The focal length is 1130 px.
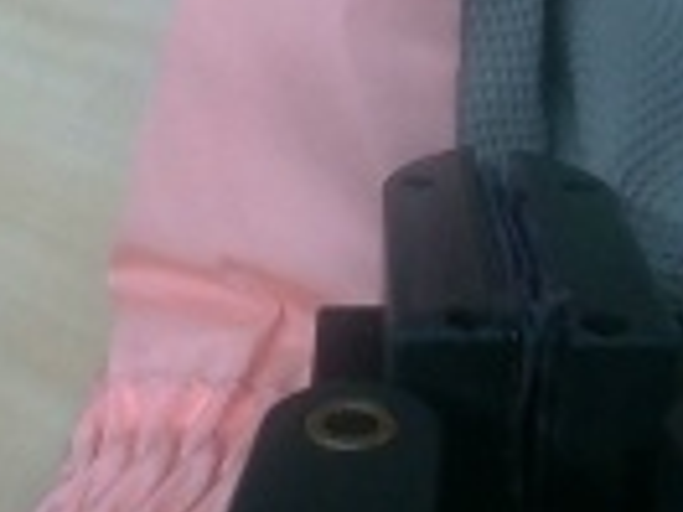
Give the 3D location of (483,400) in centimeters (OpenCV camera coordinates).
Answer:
(1.0, 1.0, 8.0)

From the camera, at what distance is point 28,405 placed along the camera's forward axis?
169mm

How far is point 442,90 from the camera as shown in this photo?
0.122 m

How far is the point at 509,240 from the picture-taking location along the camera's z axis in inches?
3.64

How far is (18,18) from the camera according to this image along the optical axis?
0.647ft

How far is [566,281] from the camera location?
0.274 feet

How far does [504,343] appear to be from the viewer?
8.0cm

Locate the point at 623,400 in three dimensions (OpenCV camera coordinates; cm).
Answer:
(1.9, 1.0, 7.7)

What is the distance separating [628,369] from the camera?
7.6 cm

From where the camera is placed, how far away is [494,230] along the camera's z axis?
9.4 centimetres

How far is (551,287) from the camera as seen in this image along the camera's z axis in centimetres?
8.3

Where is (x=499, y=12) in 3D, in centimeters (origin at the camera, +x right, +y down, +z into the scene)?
(1.7, -2.7, 12.1)

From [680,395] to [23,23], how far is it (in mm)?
152
